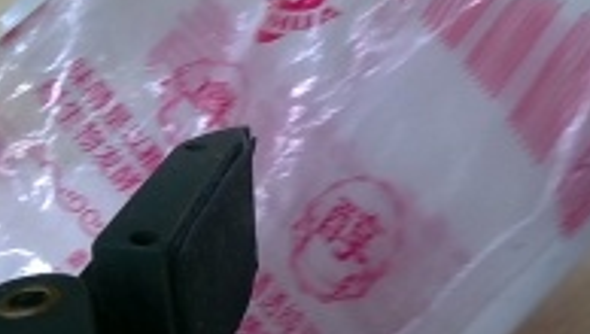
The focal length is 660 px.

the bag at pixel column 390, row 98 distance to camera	10.4cm
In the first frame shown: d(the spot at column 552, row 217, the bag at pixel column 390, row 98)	3.3cm
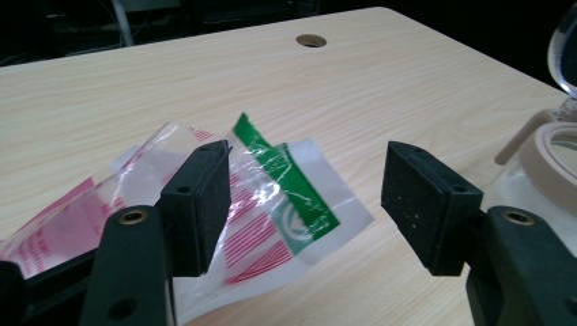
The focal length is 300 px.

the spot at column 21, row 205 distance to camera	22.8cm
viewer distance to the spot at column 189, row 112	32.5cm
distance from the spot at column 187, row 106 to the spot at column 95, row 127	9.2cm
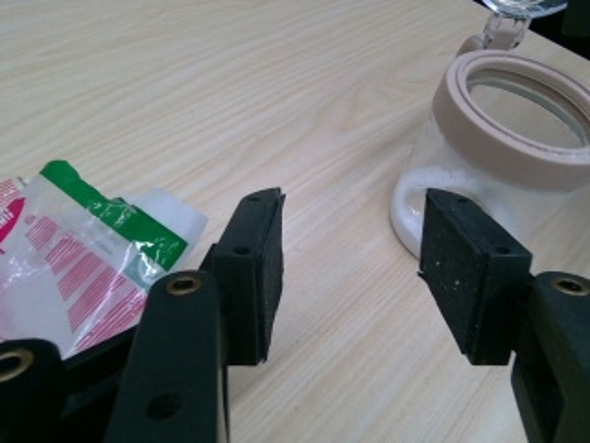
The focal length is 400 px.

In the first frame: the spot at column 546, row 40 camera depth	9.1cm
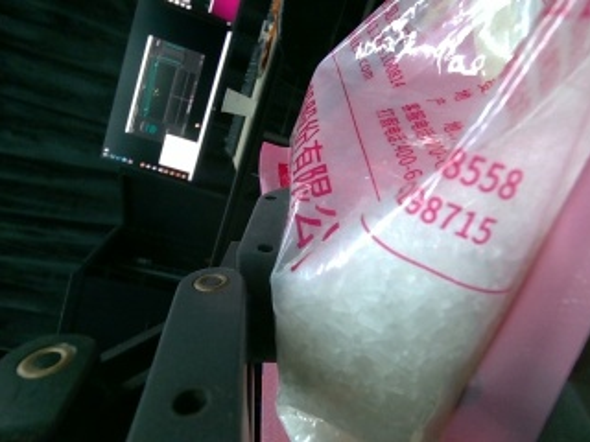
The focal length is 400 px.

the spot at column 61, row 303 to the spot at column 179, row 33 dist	157.1cm
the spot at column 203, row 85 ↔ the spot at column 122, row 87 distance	33.8cm
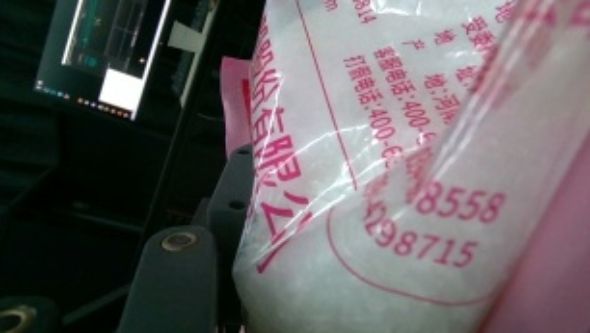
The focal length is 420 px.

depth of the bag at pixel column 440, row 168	5.9cm
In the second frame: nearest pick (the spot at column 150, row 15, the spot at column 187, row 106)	The spot at column 187, row 106
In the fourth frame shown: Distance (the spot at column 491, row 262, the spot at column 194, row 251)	203.3cm
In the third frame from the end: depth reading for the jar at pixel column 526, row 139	14.9cm
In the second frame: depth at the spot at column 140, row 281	5.2cm
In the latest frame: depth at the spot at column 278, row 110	9.9cm
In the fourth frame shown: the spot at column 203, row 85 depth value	174.5cm
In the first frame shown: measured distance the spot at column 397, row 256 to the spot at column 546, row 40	3.8cm
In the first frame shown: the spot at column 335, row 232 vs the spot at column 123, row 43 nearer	The spot at column 335, row 232
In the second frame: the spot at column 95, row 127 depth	29.6cm
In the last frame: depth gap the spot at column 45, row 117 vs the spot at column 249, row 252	193.8cm
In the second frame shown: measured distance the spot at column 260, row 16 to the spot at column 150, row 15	87.3cm
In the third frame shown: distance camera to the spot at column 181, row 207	15.0cm
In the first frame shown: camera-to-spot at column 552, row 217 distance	8.2cm
